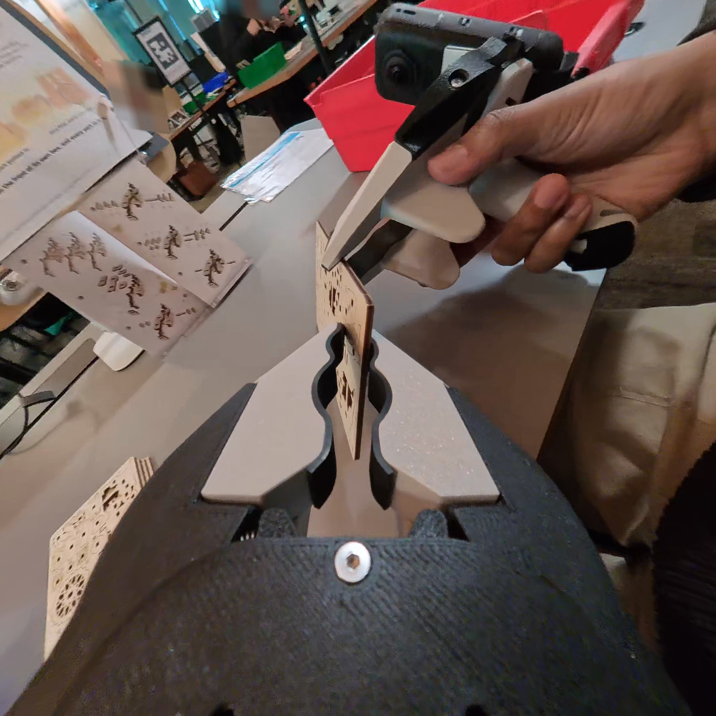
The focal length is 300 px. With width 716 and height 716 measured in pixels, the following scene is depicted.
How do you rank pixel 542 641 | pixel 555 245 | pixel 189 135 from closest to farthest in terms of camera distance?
pixel 542 641
pixel 555 245
pixel 189 135

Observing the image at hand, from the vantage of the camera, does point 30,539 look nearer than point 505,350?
No

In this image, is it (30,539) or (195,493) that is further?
(30,539)

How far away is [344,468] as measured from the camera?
19.5cm

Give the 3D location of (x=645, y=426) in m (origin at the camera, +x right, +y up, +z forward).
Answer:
(0.206, -0.049, 0.215)

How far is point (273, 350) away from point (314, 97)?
33.9 centimetres

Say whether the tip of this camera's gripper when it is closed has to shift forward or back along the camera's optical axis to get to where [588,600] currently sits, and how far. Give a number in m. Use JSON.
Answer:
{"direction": "back", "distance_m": 0.103}

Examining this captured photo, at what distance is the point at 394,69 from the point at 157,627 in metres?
0.284

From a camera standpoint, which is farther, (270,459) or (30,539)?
(30,539)

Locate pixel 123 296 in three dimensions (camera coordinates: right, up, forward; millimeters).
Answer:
(-267, 70, 343)

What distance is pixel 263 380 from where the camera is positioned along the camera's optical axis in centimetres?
9.7

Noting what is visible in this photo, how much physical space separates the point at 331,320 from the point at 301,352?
62 mm

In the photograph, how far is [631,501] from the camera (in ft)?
0.696

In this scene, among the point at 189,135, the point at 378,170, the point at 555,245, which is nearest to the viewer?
the point at 378,170

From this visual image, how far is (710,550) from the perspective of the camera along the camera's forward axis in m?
0.126

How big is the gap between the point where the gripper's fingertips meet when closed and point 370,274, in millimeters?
58

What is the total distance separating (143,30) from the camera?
2062 mm

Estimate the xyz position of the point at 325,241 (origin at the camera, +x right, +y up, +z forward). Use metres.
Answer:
(-0.020, 0.072, 0.185)

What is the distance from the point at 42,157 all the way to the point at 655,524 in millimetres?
628

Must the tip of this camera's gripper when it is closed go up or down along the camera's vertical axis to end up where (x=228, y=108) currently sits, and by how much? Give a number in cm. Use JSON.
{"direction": "up", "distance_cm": 278.7}

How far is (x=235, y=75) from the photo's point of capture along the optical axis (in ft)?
7.270

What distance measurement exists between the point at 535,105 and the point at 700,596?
22.1 centimetres

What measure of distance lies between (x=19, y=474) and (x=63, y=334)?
3.250 metres

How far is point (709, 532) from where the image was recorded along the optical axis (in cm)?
13.0

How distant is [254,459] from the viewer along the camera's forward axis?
7.2 cm

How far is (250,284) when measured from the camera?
392 mm

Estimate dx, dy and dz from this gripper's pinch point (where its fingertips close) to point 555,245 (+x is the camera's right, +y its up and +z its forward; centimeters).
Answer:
(10.7, 4.6, 0.9)
